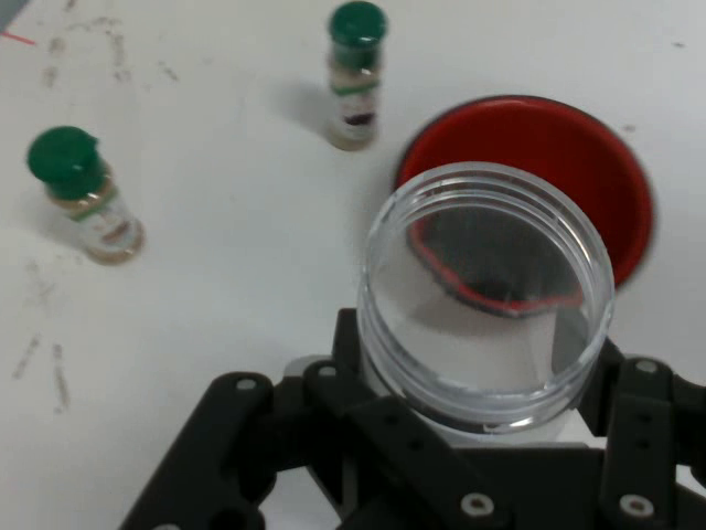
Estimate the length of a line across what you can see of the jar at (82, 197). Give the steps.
Real size ≈ 3.2 cm
Edge pixels: (63, 210), (112, 179)
Size in pixels = sqrt((112 - 63)^2 + (210 - 179)^2) = 58 px
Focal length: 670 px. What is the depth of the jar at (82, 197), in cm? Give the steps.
Depth = focal length * real size / size in pixels = 670 * 3.2 / 58 = 37.0 cm
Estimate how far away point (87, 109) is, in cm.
49.9
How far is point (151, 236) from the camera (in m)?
0.451
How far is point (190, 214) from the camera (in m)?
0.459
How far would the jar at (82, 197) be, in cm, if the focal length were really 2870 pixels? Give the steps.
Depth = focal length * real size / size in pixels = 2870 * 3.2 / 58 = 158.3 cm
